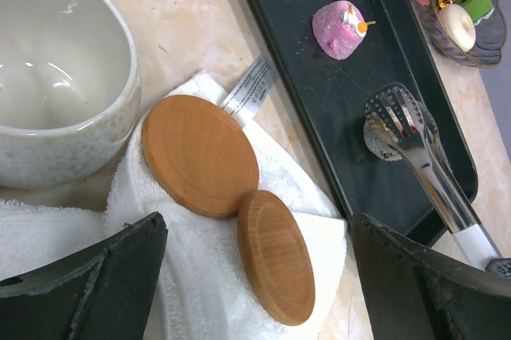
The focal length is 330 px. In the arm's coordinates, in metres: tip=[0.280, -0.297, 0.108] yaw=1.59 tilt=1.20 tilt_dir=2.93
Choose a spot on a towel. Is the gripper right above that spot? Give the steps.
Towel: pixel (211, 322)
Spot straight below the gripper: (215, 230)
Gap right in the picture ≈ -0.013 m
Gap up in the picture ≈ -0.045 m
Picture right, in the arm's axes = (cos(yaw), sin(yaw)) = (cos(1.59), sin(1.59)) = (-0.019, 1.000)
Picture up, in the arm's axes = (-sin(yaw), cos(yaw)) = (-1.000, -0.019)
Move = gap right × picture right + gap up × picture up = -0.013 × (-0.019, 1.000) + (-0.045) × (-1.000, -0.019) = (0.045, -0.012) m
Target = tip + move = (0.280, -0.297) + (0.045, -0.012) = (0.325, -0.309) m
Length of the move = √(0.045² + (-0.012)²) = 0.047 m
Lined up (within 0.02 m)? 0.047 ≥ 0.02, so no
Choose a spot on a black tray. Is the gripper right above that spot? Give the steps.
Black tray: pixel (376, 185)
Spot straight below the gripper: (215, 230)
Gap right in the picture ≈ 0.198 m
Gap up in the picture ≈ 0.062 m
Picture right, in the arm's axes = (cos(yaw), sin(yaw)) = (cos(1.59), sin(1.59)) = (-0.019, 1.000)
Picture up, in the arm's axes = (-sin(yaw), cos(yaw)) = (-1.000, -0.019)
Move = gap right × picture right + gap up × picture up = 0.198 × (-0.019, 1.000) + 0.062 × (-1.000, -0.019) = (-0.066, 0.197) m
Target = tip + move = (0.280, -0.297) + (-0.066, 0.197) = (0.214, -0.100) m
Length of the move = √((-0.066)² + 0.197²) = 0.208 m
Lined up (within 0.02 m)? 0.208 ≥ 0.02, so no
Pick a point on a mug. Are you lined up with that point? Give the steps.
Mug: pixel (36, 79)
Spot straight below the gripper: (215, 230)
Gap right in the picture ≈ -0.102 m
Gap up in the picture ≈ 0.085 m
Picture right, in the arm's axes = (cos(yaw), sin(yaw)) = (cos(1.59), sin(1.59)) = (-0.019, 1.000)
Picture up, in the arm's axes = (-sin(yaw), cos(yaw)) = (-1.000, -0.019)
Move = gap right × picture right + gap up × picture up = -0.102 × (-0.019, 1.000) + 0.085 × (-1.000, -0.019) = (-0.083, -0.104) m
Target = tip + move = (0.280, -0.297) + (-0.083, -0.104) = (0.197, -0.401) m
Length of the move = √((-0.083)² + (-0.104)²) = 0.133 m
Lined up (within 0.02 m)? 0.133 ≥ 0.02, so no
